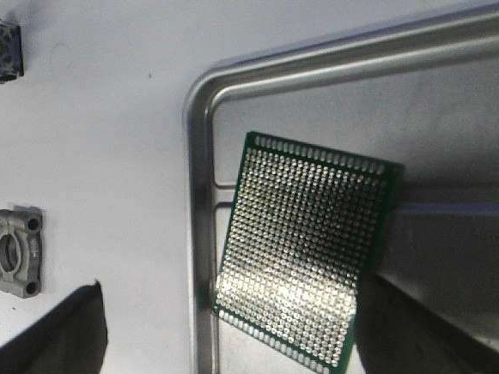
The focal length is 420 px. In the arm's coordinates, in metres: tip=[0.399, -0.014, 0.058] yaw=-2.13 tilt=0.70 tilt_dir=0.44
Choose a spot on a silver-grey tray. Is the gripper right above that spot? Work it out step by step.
Silver-grey tray: pixel (406, 93)
Going straight down, the gripper lands at: (307, 281)
Offset right in the image ≈ 0.035 m
Offset up in the image ≈ 0.062 m
Image right, in the arm's axes = (cos(yaw), sin(yaw)) = (cos(-2.13), sin(-2.13)) = (-0.531, -0.848)
Image up, in the arm's axes = (-sin(yaw), cos(yaw)) = (0.848, -0.531)
Move = offset right × image right + offset up × image up = 0.035 × (-0.531, -0.848) + 0.062 × (0.848, -0.531) = (0.034, -0.063) m
New position = tip + move = (0.399, -0.014) + (0.034, -0.063) = (0.433, -0.077) m
Distance to move = √(0.034² + (-0.063)²) = 0.072 m
Lined up (within 0.02 m)? 0.072 ≥ 0.02, so no
